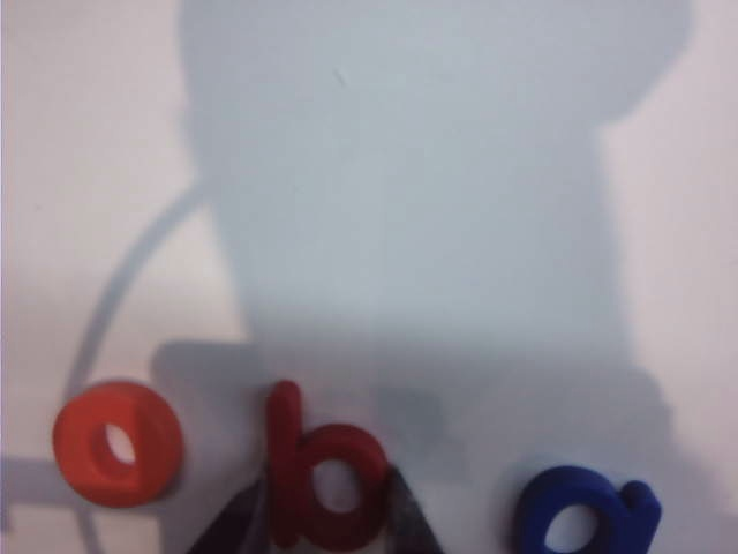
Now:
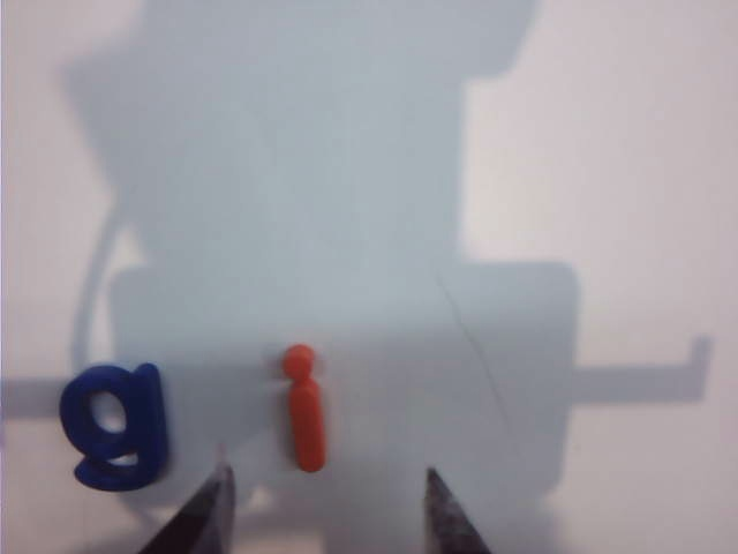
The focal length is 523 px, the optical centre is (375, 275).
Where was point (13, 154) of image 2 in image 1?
[587, 155]
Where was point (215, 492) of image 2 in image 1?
on the gripper
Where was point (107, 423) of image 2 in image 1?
[551, 534]
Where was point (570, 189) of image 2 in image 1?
out of view
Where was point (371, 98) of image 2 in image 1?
out of view
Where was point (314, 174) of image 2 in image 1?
out of view
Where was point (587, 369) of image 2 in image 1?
out of view
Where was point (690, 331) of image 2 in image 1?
out of view
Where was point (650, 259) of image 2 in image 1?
out of view
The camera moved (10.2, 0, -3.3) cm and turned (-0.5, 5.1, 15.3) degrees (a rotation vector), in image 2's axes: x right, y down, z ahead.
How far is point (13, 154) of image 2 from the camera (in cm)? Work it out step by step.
Match in image 1: (587, 155)
Lens distortion: small
With the camera's turn undone = (587, 155) rotated by (0.5, -5.1, -15.3) degrees = (497, 109)
Disparity in x = 497 - 13 = 484 px
Pixels from centre = 497 - 375 = 122 px
Depth = (focal length · move right - pixels from centre · move ahead) / disparity = (523 · 10.2 - 122 · (-3.3)) / 484 = (5334.6 - (-402.6)) / 484 = 5737.2 / 484 = 11.9 cm
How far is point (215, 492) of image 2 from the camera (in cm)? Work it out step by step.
Match in image 1: it moves with the camera, so can't triangulate
Estimated depth ≈ 8.7 cm
